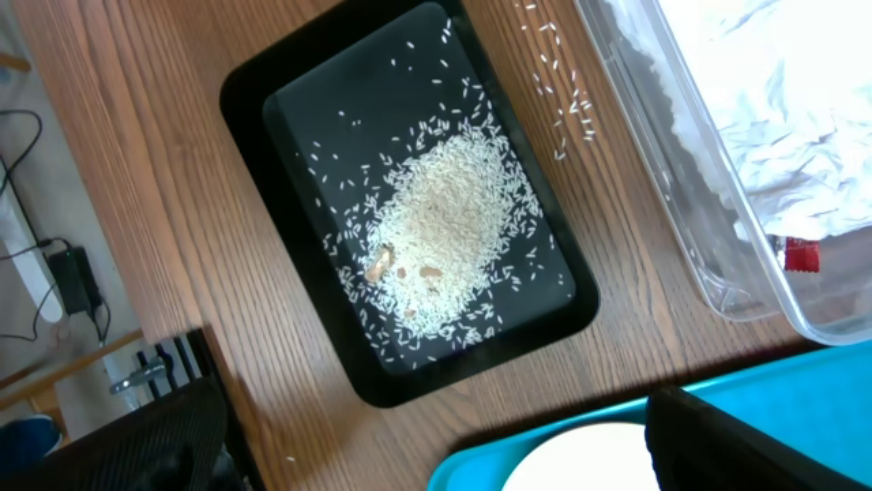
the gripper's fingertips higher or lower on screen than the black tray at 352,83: lower
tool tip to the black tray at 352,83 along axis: 292 millimeters
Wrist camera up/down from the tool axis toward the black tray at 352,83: up
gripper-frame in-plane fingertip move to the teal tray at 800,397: right: 254 millimeters, then down: 157 millimeters
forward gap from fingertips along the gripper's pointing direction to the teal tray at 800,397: 159 millimeters
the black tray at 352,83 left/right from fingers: left: 67 millimeters
